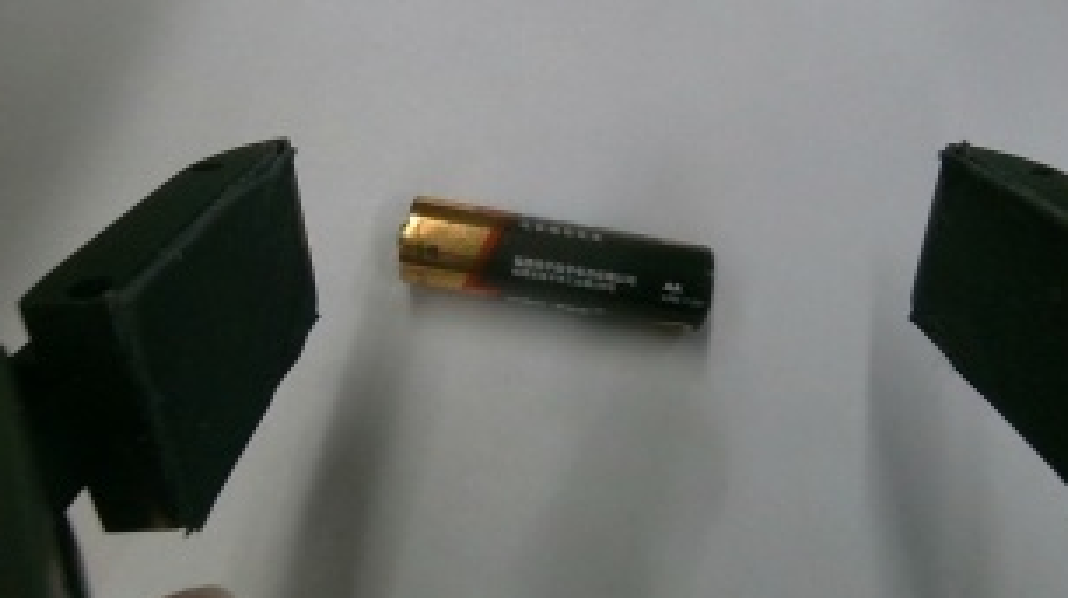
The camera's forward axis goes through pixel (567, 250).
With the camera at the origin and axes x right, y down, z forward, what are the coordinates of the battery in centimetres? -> (-0.2, 0.3, 11.5)
